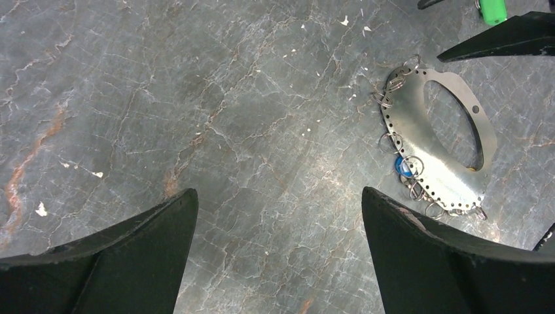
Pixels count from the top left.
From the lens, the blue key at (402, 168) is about 29.5 cm away.
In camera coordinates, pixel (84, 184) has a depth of 22.4 cm.
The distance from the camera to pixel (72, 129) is 22.3 cm.
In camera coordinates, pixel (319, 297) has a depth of 27.1 cm.
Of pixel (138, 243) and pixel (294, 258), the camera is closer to pixel (138, 243).
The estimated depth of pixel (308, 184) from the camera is 27.1 cm.
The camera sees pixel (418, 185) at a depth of 30.1 cm.
